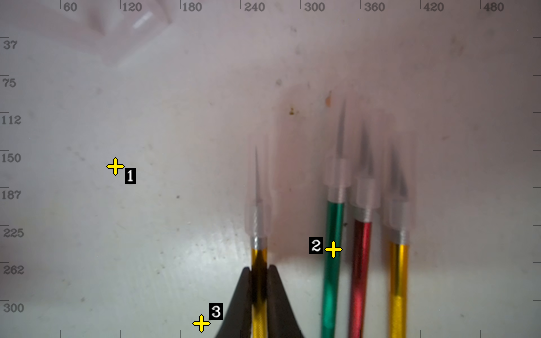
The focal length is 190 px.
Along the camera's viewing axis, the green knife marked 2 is 98 millimeters out.
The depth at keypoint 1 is 120 millimeters.
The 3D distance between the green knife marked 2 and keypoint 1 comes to 138 millimeters.
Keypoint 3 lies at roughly 130 millimeters from the camera.
